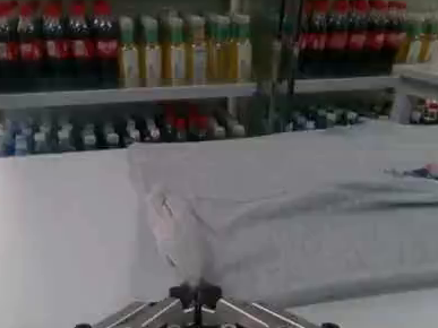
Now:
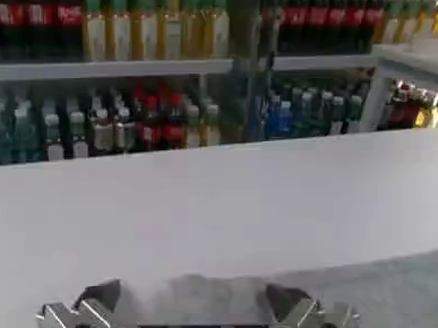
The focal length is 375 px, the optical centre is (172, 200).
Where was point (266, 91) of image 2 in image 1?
[289, 111]
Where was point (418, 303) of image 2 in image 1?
[354, 241]
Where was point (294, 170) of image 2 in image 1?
[280, 157]
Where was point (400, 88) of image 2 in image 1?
[428, 107]
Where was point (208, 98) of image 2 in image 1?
[235, 120]
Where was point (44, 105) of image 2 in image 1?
[84, 128]
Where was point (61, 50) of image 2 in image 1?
[100, 78]
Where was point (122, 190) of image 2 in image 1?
[131, 169]
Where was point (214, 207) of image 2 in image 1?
[203, 181]
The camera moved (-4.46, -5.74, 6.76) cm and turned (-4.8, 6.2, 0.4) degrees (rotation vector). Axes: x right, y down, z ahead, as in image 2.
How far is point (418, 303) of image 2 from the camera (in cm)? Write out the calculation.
Match in image 1: (354, 241)
Lens distortion: small
Corrected for the turn = (354, 241) rotated by (4.8, -6.2, -0.4) degrees = (306, 207)
Shift in x = 306 − 418 = -112 px
Pixels from centre = 306 − 172 = 134 px
Depth = (focal length × move right − pixels from centre × move ahead) ÷ shift = (375 × (-4.46) − 134 × 6.76) ÷ (-112) = (-1672.5 − 905.84) ÷ (-112) = -2578.34 ÷ (-112) = 23.0 cm
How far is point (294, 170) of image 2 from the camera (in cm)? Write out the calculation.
Match in image 1: (280, 157)
Lens distortion: small
Corrected for the turn = (280, 157) rotated by (4.8, -6.2, -0.4) degrees = (238, 126)
Shift in x = 238 − 294 = -56 px
Pixels from centre = 238 − 172 = 66 px
Depth = (focal length × move right − pixels from centre × move ahead) ÷ shift = (375 × (-4.46) − 66 × 6.76) ÷ (-56) = (-1672.5 − 446.16) ÷ (-56) = -2118.66 ÷ (-56) = 37.8 cm
